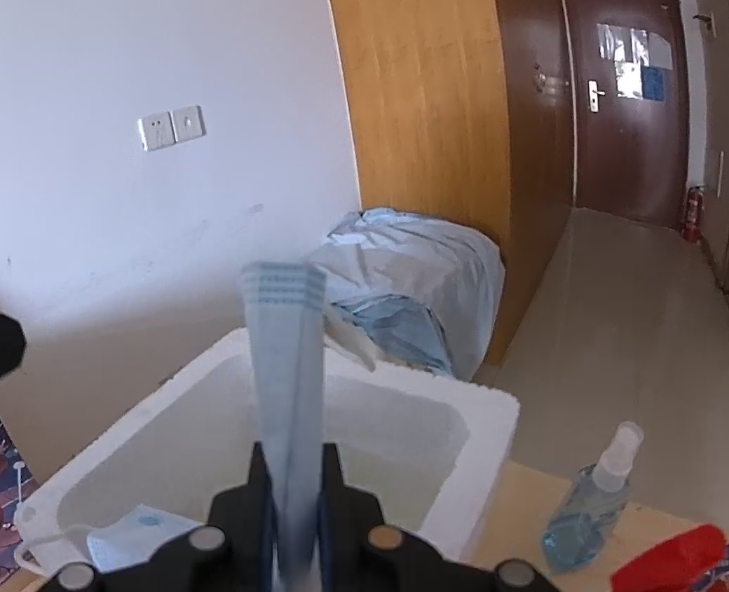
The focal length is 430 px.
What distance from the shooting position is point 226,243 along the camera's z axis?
1.122 metres

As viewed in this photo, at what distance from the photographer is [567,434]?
1.284 meters

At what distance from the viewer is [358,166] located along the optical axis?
1568mm

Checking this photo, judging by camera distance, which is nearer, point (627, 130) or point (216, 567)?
point (216, 567)

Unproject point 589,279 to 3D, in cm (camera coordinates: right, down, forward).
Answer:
(130.2, -12.3, 223.0)

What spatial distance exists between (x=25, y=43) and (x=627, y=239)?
343.0 cm

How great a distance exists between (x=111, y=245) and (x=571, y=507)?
0.952 m

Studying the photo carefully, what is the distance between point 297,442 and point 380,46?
4.897 ft

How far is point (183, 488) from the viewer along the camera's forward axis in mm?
205

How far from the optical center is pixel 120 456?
0.559ft

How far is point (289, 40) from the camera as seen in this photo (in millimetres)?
1164

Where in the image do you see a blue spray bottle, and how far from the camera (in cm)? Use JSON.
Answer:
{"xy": [591, 513], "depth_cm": 21.0}

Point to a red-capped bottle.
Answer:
(664, 583)

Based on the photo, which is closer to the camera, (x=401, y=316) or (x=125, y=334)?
(x=125, y=334)

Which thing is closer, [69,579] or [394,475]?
[69,579]

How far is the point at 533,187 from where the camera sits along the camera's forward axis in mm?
1639

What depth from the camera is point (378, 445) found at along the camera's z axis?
0.217 meters

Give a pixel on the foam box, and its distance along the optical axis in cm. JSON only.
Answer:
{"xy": [489, 408], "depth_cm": 17.9}

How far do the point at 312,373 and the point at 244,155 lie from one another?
115.0 cm

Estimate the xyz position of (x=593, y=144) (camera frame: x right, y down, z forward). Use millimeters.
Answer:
(1944, -1289, 3073)
